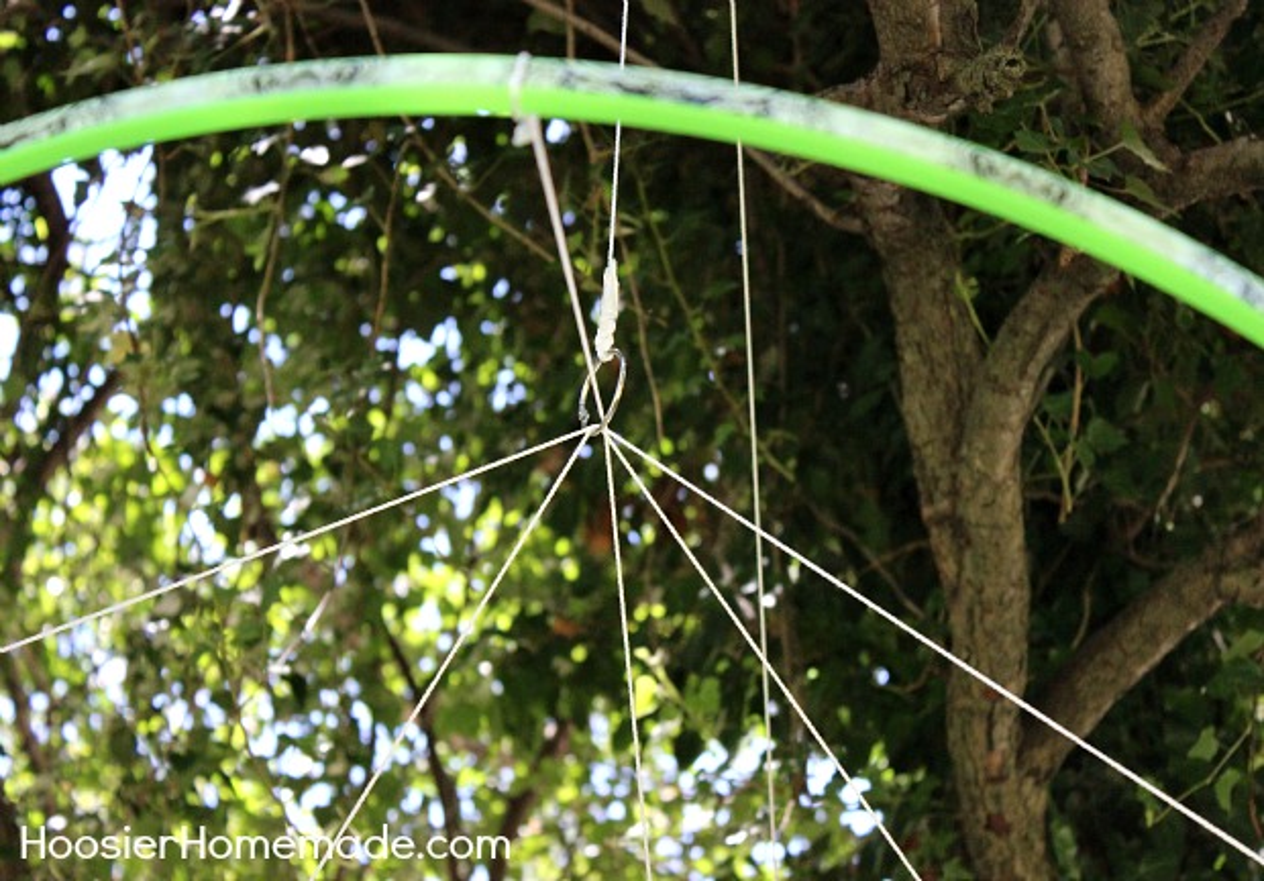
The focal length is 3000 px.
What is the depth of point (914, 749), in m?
3.808
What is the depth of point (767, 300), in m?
3.934
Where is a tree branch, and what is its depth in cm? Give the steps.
Location: (926, 345)
Opposite edges: (906, 190), (955, 582)
Size in the image = sqrt((955 - 906)^2 + (582 - 190)^2) = 395 px
Physical size ≈ 45.0 cm
Distance = focal length * physical size / size in the image = 3000 * 45.0 / 395 = 341.8 cm
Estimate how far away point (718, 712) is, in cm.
398.6
